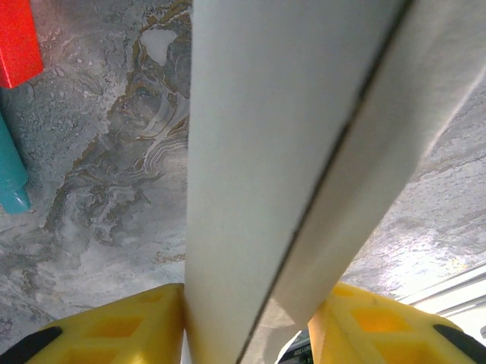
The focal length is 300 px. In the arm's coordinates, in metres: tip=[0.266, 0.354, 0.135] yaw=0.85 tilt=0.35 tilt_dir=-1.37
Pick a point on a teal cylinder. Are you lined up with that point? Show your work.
Teal cylinder: pixel (14, 197)
Where the gripper would land: (286, 113)
Error right in the image ~ -0.218 m
Error up in the image ~ -0.080 m
Image right, in the arm's axes = (cos(yaw), sin(yaw)) = (cos(0.85), sin(0.85)) = (0.660, 0.751)
Image up, in the arm's axes = (-sin(yaw), cos(yaw)) = (-0.751, 0.660)
Move = error right * image right + error up * image up = -0.218 * (0.660, 0.751) + (-0.080) * (-0.751, 0.660) = (-0.084, -0.217) m
Target = tip + move = (0.266, 0.354) + (-0.084, -0.217) = (0.182, 0.137) m
Length of the move = sqrt((-0.084)**2 + (-0.217)**2) = 0.233 m
Lined up (within 0.02 m)? 0.233 >= 0.02, so no
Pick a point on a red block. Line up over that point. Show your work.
Red block: pixel (20, 61)
Where the gripper would land: (286, 113)
Error right in the image ~ -0.151 m
Error up in the image ~ 0.032 m
Image right, in the arm's axes = (cos(yaw), sin(yaw)) = (cos(0.85), sin(0.85)) = (0.660, 0.751)
Image up, in the arm's axes = (-sin(yaw), cos(yaw)) = (-0.751, 0.660)
Move = error right * image right + error up * image up = -0.151 * (0.660, 0.751) + 0.032 * (-0.751, 0.660) = (-0.124, -0.092) m
Target = tip + move = (0.266, 0.354) + (-0.124, -0.092) = (0.142, 0.262) m
Length of the move = sqrt((-0.124)**2 + (-0.092)**2) = 0.154 m
Lined up before moving (within 0.02 m)? 0.154 >= 0.02, so no
